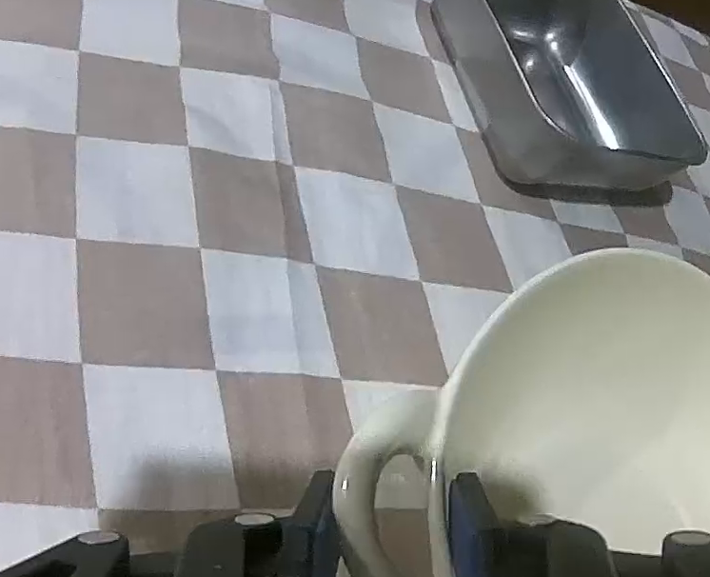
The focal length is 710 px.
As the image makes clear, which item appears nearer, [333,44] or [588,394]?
[588,394]

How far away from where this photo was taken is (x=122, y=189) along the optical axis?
8.58 inches

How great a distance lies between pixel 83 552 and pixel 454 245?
0.195m

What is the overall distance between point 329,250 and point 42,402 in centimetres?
10.6

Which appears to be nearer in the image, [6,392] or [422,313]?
[6,392]

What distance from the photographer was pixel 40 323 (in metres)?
0.187

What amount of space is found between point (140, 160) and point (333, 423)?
106 mm

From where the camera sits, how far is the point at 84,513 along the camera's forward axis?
6.58 inches

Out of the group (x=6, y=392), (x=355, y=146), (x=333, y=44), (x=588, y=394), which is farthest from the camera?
(x=333, y=44)

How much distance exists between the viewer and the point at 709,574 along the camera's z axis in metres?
0.081

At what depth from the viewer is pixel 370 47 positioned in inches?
11.78

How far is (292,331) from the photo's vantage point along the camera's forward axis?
0.217 m

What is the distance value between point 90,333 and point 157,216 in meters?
0.046

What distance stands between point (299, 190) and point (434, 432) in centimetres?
11.9

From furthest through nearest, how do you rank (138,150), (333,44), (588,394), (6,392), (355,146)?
1. (333,44)
2. (355,146)
3. (138,150)
4. (588,394)
5. (6,392)

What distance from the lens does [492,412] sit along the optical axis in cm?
18.3

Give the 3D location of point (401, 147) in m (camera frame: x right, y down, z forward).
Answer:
(0.018, -0.056, 0.276)

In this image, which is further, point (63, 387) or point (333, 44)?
point (333, 44)

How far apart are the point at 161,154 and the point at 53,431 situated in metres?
0.100

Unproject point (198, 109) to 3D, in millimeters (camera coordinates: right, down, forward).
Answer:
(-56, -64, 245)

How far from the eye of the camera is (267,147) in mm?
249

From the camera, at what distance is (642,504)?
0.691 feet

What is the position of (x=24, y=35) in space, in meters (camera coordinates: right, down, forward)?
(-0.123, -0.094, 0.231)
